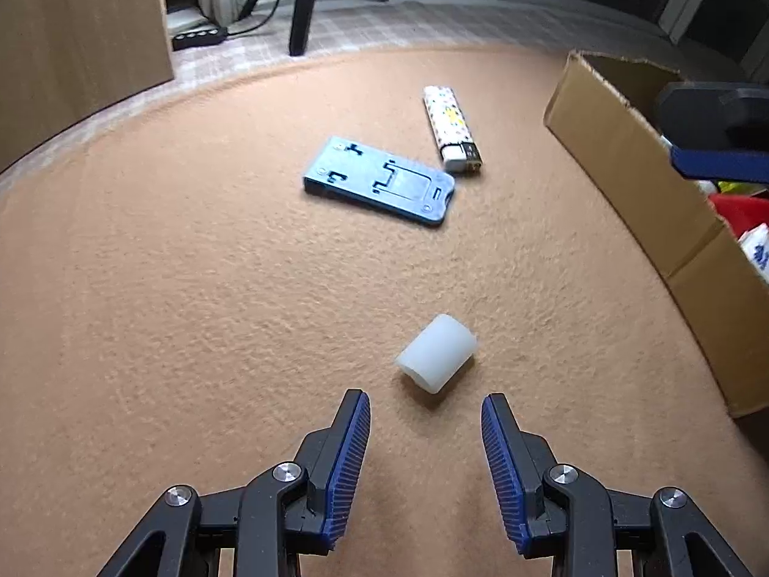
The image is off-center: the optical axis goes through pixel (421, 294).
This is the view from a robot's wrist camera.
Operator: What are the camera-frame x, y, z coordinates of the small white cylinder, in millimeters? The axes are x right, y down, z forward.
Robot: [4, 20, 147]
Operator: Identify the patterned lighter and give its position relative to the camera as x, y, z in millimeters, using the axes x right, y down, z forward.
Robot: [16, -109, 219]
